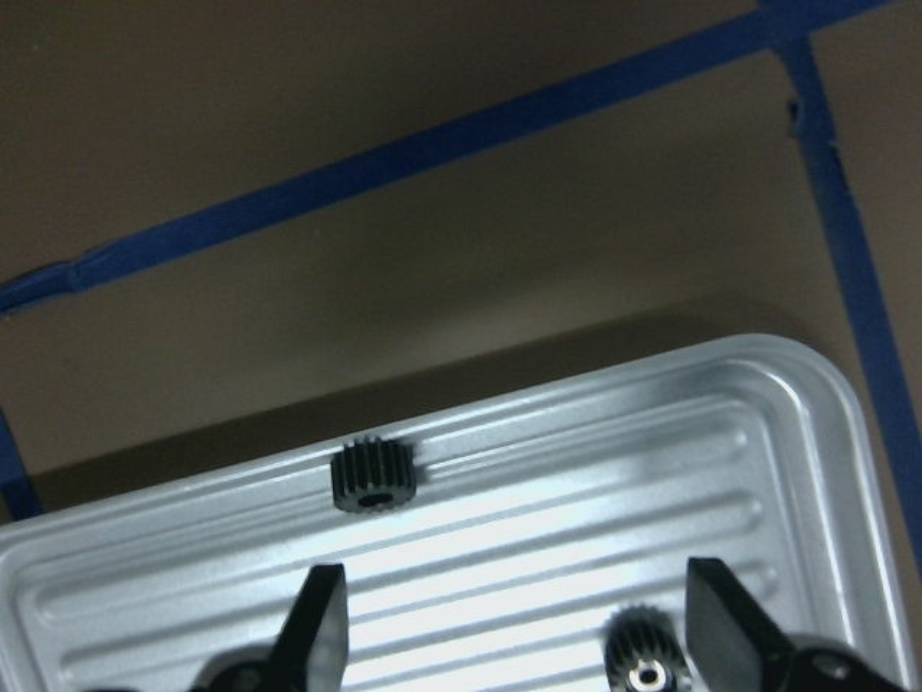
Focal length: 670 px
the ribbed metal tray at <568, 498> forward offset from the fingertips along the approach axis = 0.022 meters
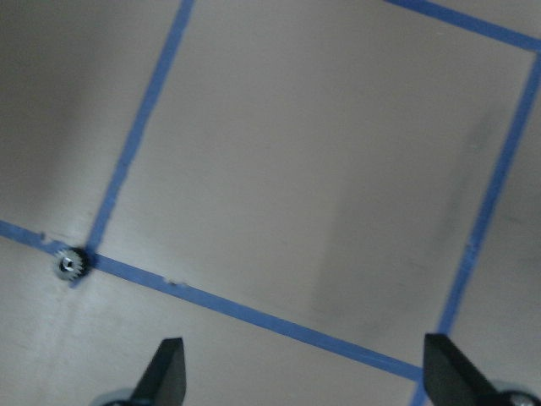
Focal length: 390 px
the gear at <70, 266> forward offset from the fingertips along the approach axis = 0.106 meters
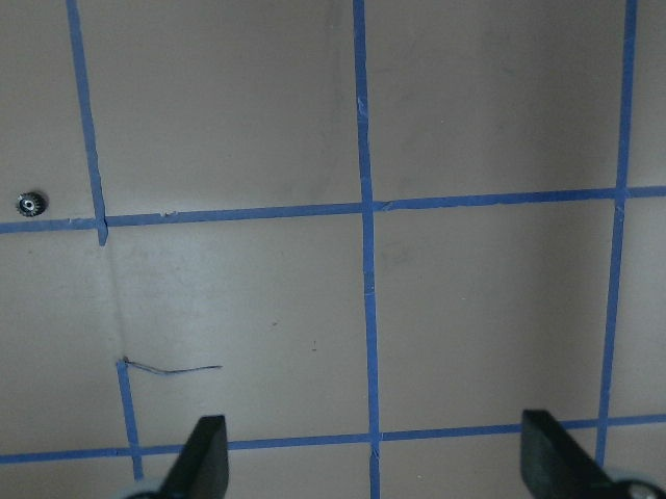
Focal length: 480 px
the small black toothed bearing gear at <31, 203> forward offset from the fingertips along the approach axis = 0.283 meters
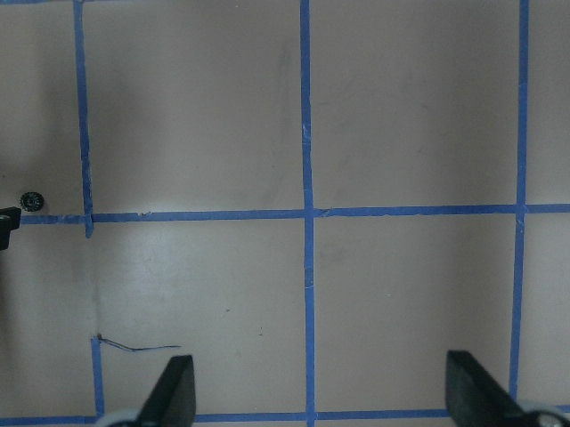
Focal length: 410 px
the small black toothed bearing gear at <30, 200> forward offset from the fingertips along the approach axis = 0.300 meters
